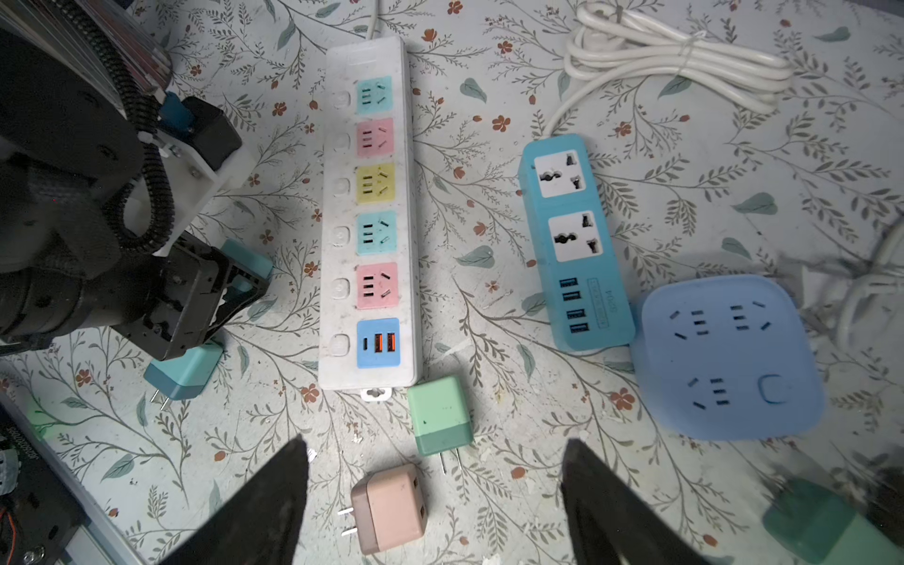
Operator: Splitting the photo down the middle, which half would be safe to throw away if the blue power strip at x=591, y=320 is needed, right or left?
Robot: left
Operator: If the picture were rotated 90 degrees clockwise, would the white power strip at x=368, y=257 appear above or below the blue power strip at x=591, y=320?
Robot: above
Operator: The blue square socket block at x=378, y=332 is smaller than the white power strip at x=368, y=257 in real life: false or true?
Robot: true
